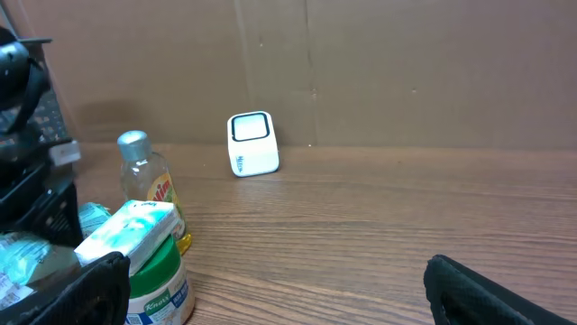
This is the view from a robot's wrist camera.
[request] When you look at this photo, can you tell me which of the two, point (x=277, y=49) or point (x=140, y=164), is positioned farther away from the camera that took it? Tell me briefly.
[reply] Point (x=277, y=49) is further away.
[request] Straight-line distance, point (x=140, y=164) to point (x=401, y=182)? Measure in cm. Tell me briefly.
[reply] Just about 38.0 cm.
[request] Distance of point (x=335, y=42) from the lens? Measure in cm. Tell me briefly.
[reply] 54.6 cm or so.
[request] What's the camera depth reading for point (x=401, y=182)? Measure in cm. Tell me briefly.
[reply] Estimated at 47.1 cm.
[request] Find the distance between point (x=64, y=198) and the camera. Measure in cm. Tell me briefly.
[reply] 30.3 cm.
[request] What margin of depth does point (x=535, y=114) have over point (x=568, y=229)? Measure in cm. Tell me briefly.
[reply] I'd say 15.3 cm.
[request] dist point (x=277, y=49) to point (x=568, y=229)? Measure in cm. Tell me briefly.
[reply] Around 52.4 cm, point to point.
